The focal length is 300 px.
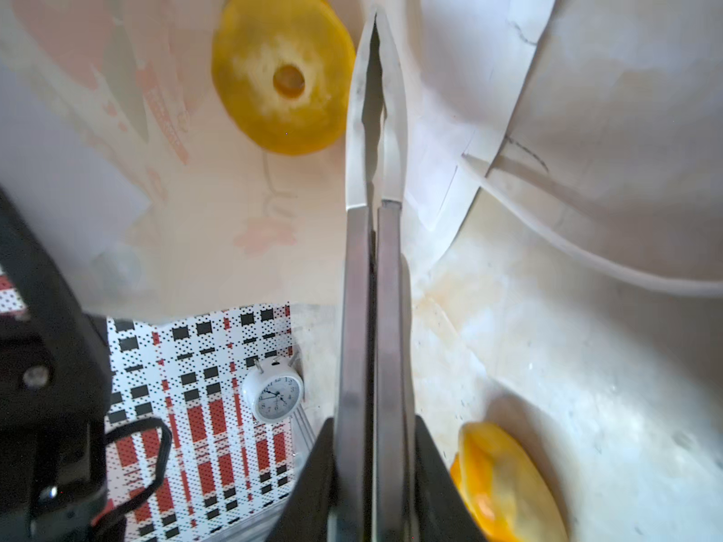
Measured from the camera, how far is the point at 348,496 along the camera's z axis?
0.072 metres

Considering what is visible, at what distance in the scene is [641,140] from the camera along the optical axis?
0.081 meters

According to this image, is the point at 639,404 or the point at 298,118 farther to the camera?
the point at 298,118

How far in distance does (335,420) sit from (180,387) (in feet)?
1.817

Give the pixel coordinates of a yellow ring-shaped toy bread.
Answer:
(281, 79)

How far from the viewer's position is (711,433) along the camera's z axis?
0.077 m

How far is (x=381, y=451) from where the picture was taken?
75 millimetres

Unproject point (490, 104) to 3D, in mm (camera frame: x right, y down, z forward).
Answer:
(52, -63, 120)

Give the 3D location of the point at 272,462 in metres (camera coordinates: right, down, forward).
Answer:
(-0.185, 0.372, 0.643)

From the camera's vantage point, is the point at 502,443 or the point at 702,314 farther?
the point at 502,443

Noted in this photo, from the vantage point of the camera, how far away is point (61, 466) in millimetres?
118

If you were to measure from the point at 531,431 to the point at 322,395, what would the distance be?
311 millimetres

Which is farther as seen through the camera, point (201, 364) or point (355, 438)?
point (201, 364)

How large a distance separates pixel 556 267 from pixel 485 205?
3.8cm

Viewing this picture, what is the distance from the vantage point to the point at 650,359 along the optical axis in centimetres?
8.6

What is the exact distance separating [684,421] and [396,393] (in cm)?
8.0

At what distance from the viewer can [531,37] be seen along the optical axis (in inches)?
3.99

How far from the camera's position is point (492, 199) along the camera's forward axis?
126mm
